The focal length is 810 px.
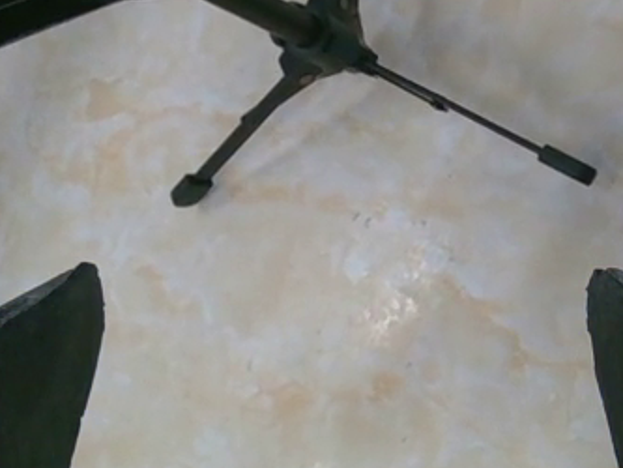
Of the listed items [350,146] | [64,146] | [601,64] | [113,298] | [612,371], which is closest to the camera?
[612,371]

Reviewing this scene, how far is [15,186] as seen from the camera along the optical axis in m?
0.52

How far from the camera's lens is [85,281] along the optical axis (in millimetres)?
143

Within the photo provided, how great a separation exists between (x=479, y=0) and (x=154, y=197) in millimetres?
205

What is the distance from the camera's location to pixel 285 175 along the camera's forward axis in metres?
0.40

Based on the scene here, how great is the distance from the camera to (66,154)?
0.50 metres

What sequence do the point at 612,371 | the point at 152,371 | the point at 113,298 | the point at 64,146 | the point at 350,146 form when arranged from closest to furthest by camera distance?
the point at 612,371 < the point at 350,146 < the point at 152,371 < the point at 113,298 < the point at 64,146

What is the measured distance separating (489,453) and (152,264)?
0.21 m

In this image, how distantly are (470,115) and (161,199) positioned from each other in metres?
0.18

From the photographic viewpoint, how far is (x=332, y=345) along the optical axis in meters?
0.36

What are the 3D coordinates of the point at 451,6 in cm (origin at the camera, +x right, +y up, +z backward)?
(6.6, 10.6, -36.9)

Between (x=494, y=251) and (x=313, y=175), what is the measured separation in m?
0.10

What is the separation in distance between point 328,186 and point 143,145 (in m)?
0.13

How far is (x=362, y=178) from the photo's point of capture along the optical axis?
376 mm

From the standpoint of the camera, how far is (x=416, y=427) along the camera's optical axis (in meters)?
0.33

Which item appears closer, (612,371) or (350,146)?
(612,371)

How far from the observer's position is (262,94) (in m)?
0.42

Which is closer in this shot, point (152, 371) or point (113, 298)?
point (152, 371)

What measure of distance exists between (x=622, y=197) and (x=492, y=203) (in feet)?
0.17

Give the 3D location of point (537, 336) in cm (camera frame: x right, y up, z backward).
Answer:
(8.8, -3.9, -31.3)

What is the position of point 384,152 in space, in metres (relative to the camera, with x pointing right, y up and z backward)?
(0.034, 0.038, -0.373)

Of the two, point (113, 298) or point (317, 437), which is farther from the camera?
point (113, 298)

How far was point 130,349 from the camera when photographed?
1.426ft
